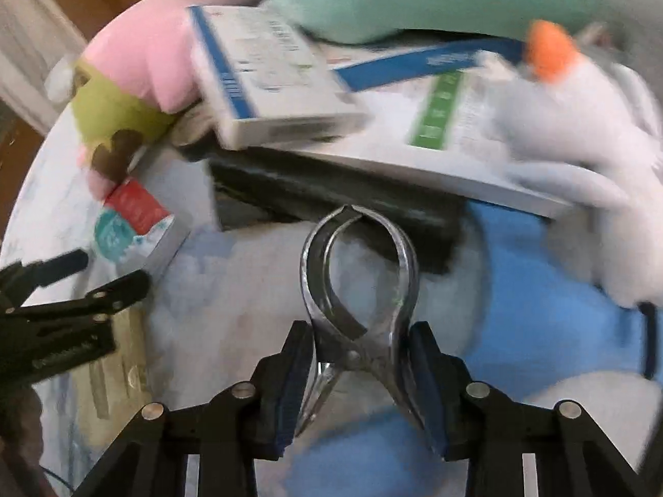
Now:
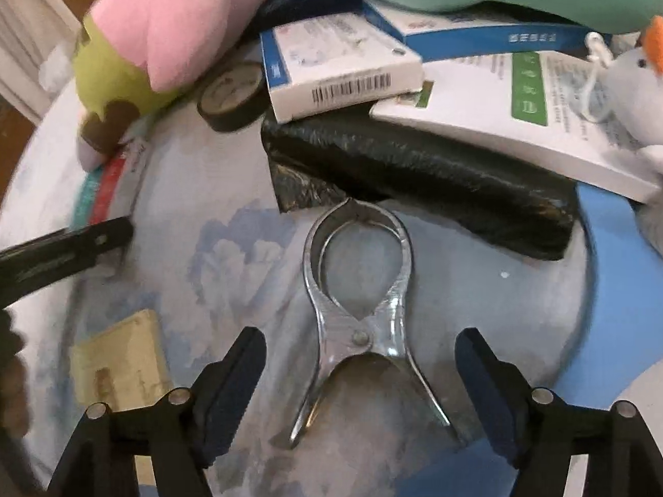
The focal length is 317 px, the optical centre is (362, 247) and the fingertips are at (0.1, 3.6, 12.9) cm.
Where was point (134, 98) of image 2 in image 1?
[139, 126]
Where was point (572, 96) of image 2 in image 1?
[484, 114]
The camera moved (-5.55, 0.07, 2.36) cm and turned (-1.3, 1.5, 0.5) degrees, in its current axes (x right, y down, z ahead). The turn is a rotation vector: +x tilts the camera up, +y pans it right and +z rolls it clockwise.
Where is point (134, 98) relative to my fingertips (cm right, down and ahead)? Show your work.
In image 1: (139, 126)
Lens distortion: too large to triangulate
Depth by eye ~ 15.4 cm
Right of the camera ~ -15.3 cm
Down from the camera ~ -10.0 cm
Offset = (right, down, depth) - fingertips = (-15.3, -10.0, 15.4) - (0.1, 3.6, 12.9) = (-15.4, -13.6, 2.5) cm
If I closed now, would that point be between the fingertips? no
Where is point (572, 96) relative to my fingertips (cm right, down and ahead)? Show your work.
In image 1: (484, 114)
Lens distortion: too large to triangulate
Depth by eye ~ 12.6 cm
Right of the camera ~ 11.2 cm
Down from the camera ~ -8.0 cm
Offset = (right, down, depth) - fingertips = (11.2, -8.0, 12.6) - (0.1, 3.6, 12.9) = (11.1, -11.6, -0.3) cm
If I closed now, would that point be between the fingertips? no
